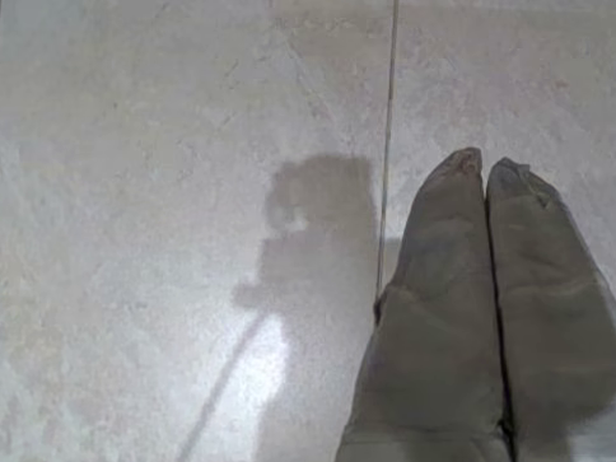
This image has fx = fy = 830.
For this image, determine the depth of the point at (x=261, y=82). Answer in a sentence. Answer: Along the camera's viewing axis, the point at (x=261, y=82) is 697 millimeters out.
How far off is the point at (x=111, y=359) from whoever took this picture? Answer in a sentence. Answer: The distance from the camera to the point at (x=111, y=359) comes out to 691 millimeters.
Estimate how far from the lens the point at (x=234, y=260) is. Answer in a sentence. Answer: The point at (x=234, y=260) has a depth from the camera of 686 millimeters.
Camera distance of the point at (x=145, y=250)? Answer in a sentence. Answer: In camera coordinates, the point at (x=145, y=250) has a depth of 695 millimeters.
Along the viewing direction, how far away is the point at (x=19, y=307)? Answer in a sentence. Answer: Relative to the camera, the point at (x=19, y=307) sits at a depth of 703 millimeters.
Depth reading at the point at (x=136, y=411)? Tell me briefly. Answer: The camera depth at the point at (x=136, y=411) is 686 millimeters.
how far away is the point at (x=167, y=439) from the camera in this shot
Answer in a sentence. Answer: The camera sees the point at (x=167, y=439) at a depth of 681 millimeters.
